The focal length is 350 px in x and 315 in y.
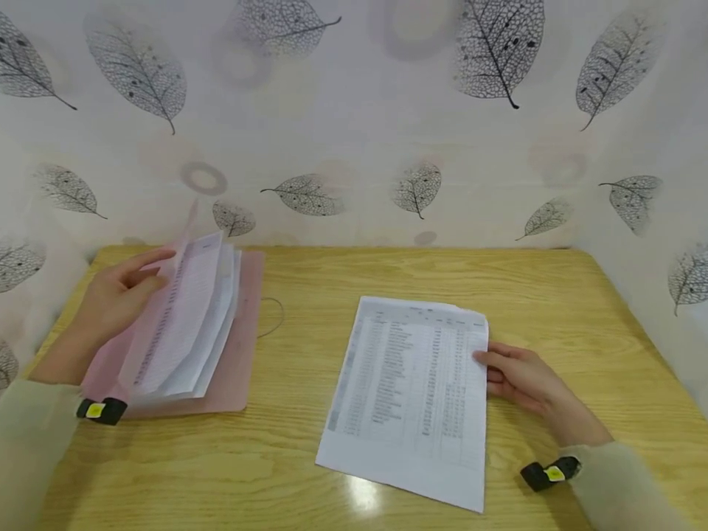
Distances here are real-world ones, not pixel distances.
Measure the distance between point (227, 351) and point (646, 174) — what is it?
2.438 feet

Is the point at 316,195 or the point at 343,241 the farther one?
the point at 343,241

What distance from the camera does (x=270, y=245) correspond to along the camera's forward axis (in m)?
0.689

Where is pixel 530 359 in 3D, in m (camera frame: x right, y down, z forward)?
(0.238, 0.141, 0.494)

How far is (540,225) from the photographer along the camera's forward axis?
69.1 cm

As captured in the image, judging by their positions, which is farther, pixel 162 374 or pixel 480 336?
pixel 480 336

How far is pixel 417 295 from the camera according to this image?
2.095 feet

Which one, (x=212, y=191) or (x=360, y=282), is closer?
(x=212, y=191)

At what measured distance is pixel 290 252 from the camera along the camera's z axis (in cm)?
68.1

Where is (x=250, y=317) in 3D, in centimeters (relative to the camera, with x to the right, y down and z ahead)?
(-16.6, 9.3, 54.9)

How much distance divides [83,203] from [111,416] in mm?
415

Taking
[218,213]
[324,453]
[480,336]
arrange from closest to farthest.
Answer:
[324,453], [480,336], [218,213]

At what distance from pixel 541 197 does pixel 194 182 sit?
1.929 feet

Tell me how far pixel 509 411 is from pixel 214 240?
53.9 centimetres

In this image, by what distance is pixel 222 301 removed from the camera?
20.72 inches

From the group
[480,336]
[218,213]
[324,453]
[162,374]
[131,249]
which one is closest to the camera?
[162,374]

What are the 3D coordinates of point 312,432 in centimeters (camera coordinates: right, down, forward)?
(-5.8, 25.2, 47.2)

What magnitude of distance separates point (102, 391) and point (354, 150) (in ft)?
1.723

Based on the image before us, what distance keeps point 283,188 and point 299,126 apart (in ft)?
0.416

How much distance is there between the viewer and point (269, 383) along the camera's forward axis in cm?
51.4

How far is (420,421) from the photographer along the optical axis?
49.1 centimetres

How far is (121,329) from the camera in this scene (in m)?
0.363

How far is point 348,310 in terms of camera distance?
2.000ft
